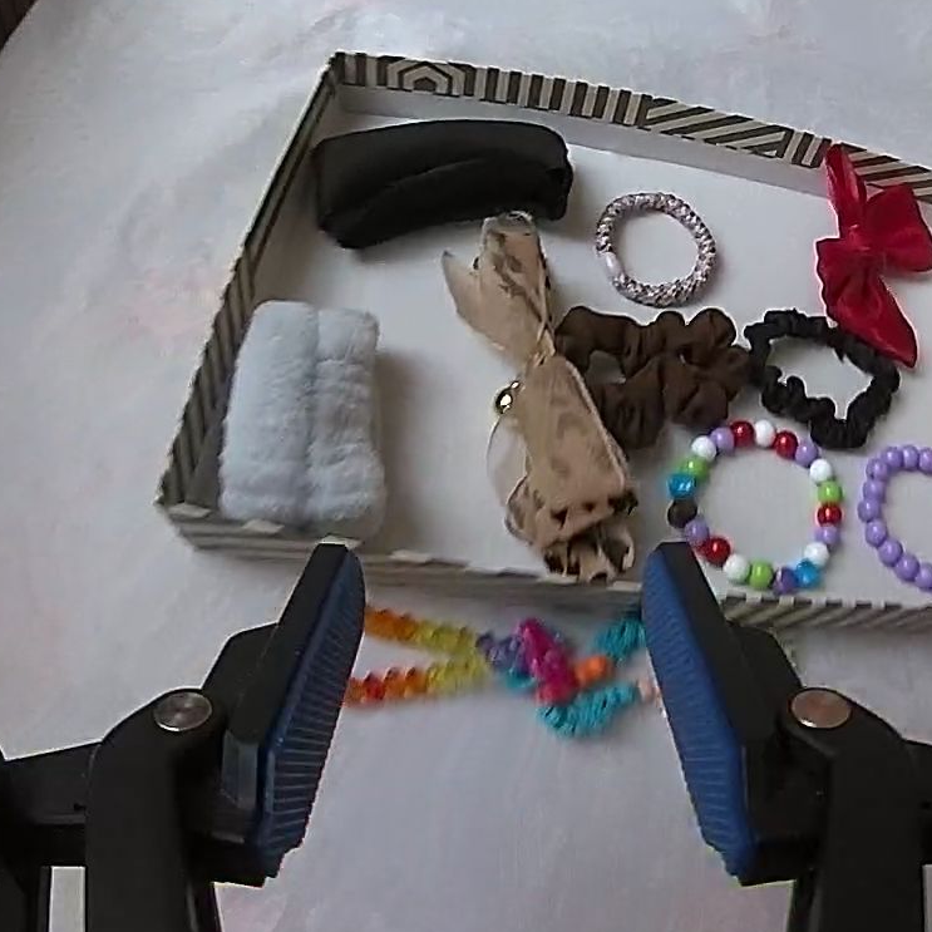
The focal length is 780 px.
If a sheet were pulled sideways across the picture so it covered the red bow before the light blue fluffy clip seen at x=306, y=432, which side would it come from, left or right?
right
If the red bow had been mistakenly moved to exactly where the brown scrunchie seen at x=651, y=375 is, which way would it need to go back in the image, right or left?
right
For which would a laser rangefinder at the camera measure a shorter light flight time: the red bow or the light blue fluffy clip seen at x=306, y=432?
the light blue fluffy clip
Which way should the black scrunchie seen at x=827, y=375 slide to get closer to the centre of the photo, right or left?
left
A graduated filter darkens the photo progressively toward its top edge. Which of the black clip seen at x=444, y=181 or the black scrunchie seen at x=827, y=375 gets darkened more?
the black clip
If I tell a helper to swap the black clip seen at x=444, y=181 with the black scrunchie seen at x=827, y=375, in which direction would they carry the black scrunchie seen at x=827, y=375 across the image, left or right?
left
